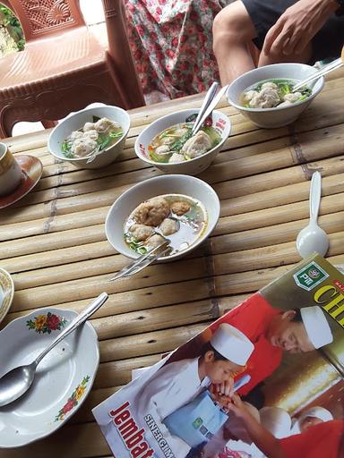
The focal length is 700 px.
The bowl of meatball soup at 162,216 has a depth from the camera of 97 cm.
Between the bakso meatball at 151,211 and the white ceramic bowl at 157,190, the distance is 6 cm.
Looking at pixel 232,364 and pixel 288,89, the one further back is pixel 288,89.
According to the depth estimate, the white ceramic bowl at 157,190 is 102 cm from the camera.
